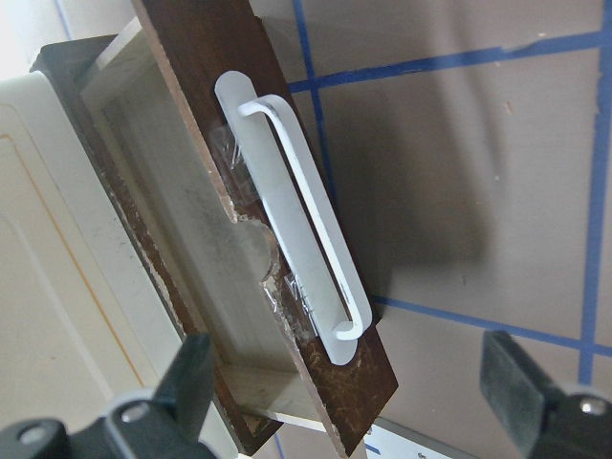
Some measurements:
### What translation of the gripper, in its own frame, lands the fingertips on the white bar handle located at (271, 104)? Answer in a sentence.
The move is 3.7 centimeters to the left, 8.6 centimeters up and 10.7 centimeters forward.

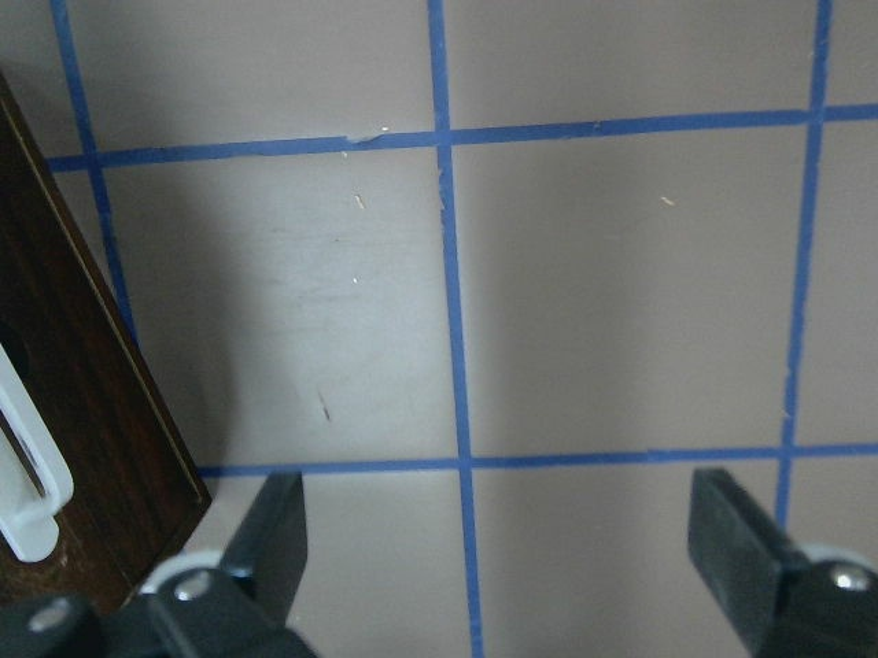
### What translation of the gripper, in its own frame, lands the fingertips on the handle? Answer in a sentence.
The move is 22.6 centimeters to the left, 9.4 centimeters down and 14.1 centimeters forward.

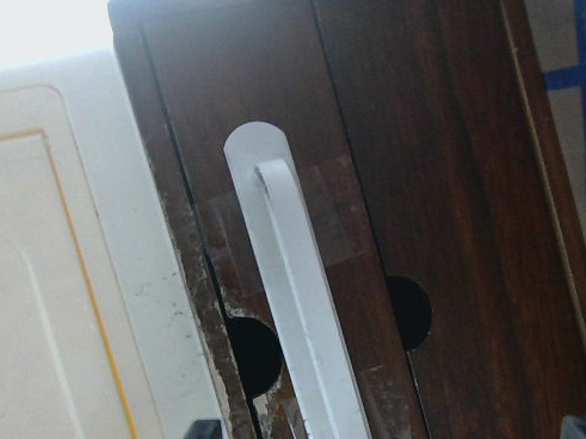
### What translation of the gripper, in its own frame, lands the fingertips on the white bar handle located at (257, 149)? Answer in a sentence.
The move is 5.6 centimeters to the left, 7.8 centimeters up and 11.3 centimeters forward.

